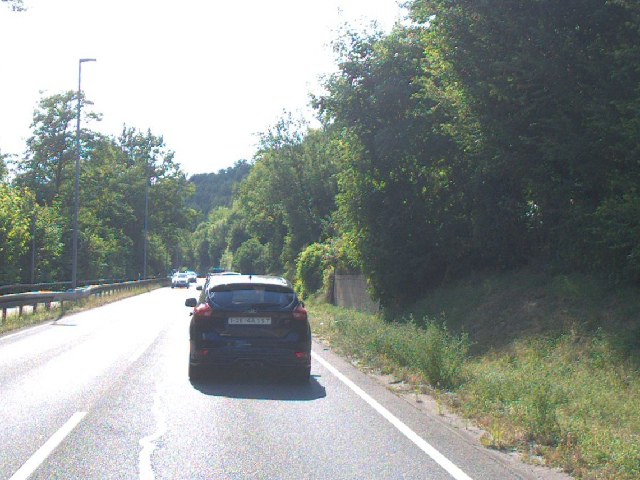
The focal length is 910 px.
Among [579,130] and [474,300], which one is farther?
[474,300]

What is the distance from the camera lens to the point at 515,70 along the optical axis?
14.5 meters

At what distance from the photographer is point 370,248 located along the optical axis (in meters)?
24.9

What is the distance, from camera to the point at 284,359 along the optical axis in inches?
487

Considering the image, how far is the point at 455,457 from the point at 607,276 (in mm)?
8694

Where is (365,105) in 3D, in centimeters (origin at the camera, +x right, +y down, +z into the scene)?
(121, -346, 2469)

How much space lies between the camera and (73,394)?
10.9 m

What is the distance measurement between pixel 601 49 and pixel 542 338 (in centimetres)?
422

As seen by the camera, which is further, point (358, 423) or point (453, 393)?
point (453, 393)

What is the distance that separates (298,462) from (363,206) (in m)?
18.2

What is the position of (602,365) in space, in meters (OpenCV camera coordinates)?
(3.47, 1.48, 11.49)

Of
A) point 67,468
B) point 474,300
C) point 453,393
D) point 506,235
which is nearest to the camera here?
point 67,468

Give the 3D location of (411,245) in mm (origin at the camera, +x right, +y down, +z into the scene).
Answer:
(2415, 151, 24275)

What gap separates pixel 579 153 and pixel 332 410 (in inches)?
255

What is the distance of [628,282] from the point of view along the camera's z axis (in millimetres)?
15482

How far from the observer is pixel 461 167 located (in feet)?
76.0

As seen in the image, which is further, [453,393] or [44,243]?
[44,243]

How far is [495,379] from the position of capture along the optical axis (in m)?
11.9

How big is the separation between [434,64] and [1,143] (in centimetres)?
4259

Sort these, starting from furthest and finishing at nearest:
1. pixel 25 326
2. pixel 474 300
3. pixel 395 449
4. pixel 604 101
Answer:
1. pixel 25 326
2. pixel 474 300
3. pixel 604 101
4. pixel 395 449

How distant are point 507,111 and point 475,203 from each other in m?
6.53

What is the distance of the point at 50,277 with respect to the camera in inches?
1836

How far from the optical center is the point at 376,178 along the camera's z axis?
25.5 meters
